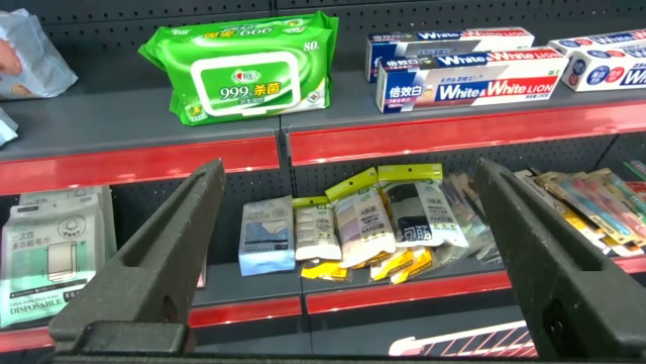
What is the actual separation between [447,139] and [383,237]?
36.5cm

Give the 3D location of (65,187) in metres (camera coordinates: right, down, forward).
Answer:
(-0.316, 0.005, 0.401)

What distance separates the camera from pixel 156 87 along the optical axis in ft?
1.644

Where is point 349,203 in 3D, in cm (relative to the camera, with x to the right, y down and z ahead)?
(6.8, 5.2, 82.9)

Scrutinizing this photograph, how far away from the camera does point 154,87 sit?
1.644ft

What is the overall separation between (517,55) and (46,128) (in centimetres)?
62.7

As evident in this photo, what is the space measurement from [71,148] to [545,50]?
2.066ft

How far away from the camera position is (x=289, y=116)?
436mm

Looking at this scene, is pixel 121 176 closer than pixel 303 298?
Yes

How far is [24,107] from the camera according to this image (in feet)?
1.524

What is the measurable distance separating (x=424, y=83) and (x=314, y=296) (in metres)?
0.520

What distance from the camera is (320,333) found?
91.4 cm

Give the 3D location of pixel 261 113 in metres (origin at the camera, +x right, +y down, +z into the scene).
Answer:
(-0.078, -0.089, 0.423)

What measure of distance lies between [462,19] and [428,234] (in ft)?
1.500

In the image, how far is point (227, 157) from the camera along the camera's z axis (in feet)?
1.336

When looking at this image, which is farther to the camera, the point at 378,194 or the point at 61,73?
the point at 378,194

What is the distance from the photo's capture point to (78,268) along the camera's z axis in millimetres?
680

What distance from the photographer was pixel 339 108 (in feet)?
1.478

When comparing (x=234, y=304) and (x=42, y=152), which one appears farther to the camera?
(x=234, y=304)

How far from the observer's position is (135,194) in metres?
0.823

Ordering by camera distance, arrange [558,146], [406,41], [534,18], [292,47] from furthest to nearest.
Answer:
[558,146]
[534,18]
[406,41]
[292,47]

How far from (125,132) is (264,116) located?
0.174 meters

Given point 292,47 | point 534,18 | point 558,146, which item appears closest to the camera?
point 292,47
